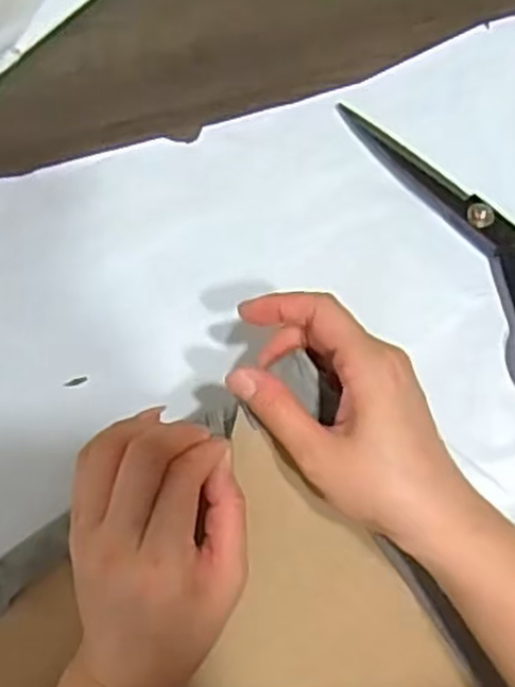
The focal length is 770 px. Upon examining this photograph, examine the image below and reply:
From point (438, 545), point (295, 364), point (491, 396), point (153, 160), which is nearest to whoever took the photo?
point (438, 545)

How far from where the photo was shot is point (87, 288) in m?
0.477

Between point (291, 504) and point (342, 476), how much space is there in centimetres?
5.4

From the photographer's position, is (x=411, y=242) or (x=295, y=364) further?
(x=411, y=242)

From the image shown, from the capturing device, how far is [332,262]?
1.573ft

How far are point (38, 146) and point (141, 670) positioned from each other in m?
0.355

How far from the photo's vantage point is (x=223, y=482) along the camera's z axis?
0.360m

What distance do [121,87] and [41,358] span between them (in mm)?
203

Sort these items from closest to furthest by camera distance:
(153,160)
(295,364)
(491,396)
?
(295,364) → (491,396) → (153,160)

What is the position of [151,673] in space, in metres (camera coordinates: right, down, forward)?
(-0.048, 0.148, 0.333)

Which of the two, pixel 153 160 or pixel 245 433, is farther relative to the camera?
pixel 153 160

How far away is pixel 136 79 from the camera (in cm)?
54.5

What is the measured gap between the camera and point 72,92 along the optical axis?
54.2 centimetres

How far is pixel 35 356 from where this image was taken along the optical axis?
1.511 ft

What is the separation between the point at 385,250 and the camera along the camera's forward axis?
479 mm

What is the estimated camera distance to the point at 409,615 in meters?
0.404

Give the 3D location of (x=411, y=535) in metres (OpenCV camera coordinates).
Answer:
(0.070, 0.088, 0.345)

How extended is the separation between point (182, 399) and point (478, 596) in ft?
0.642

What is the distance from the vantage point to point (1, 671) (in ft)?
1.245

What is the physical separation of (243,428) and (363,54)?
292 mm

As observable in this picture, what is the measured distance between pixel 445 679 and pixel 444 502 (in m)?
0.135

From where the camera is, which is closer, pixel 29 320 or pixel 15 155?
pixel 29 320

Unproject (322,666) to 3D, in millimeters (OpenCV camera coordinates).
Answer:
(36, 177, 408)
